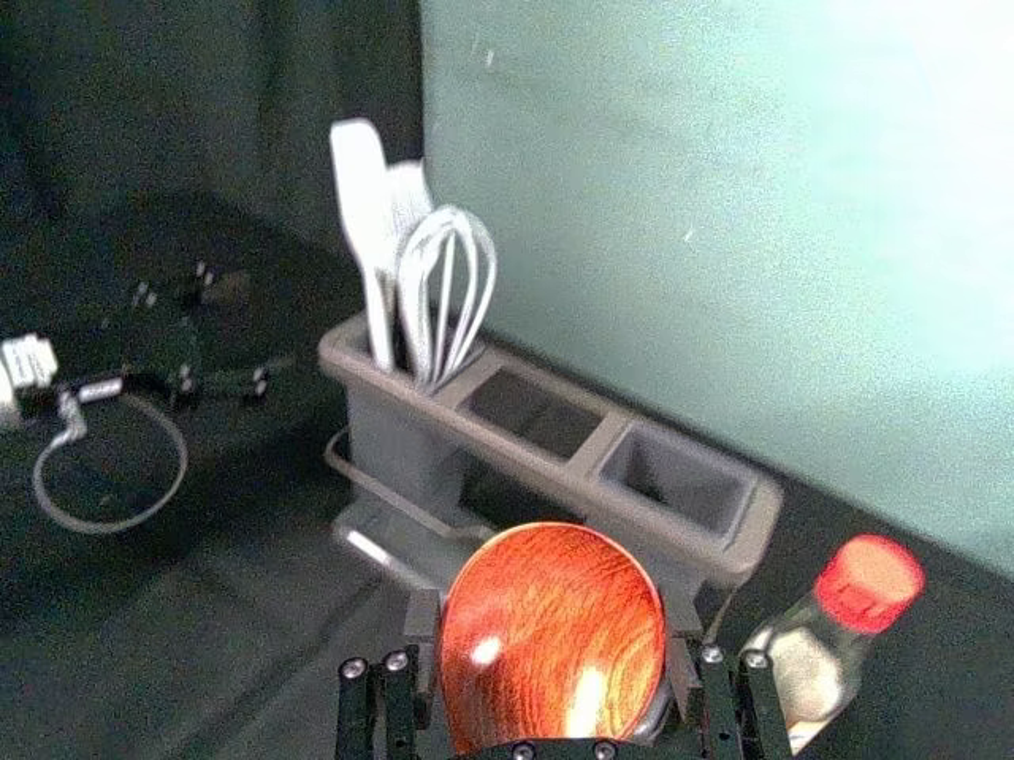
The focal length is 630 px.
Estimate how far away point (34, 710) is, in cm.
32.7
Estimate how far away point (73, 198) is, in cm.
72.7
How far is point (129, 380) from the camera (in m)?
0.371
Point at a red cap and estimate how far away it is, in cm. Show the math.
Pixel: (872, 581)
Edges: (837, 620), (901, 545)
Apparent span = sqrt((901 - 837)^2 + (620 - 545)^2) = 99 px
Physical span: about 4.0 cm
Depth = focal length * physical span / apparent span = 630 * 4.0 / 99 = 25.5 cm
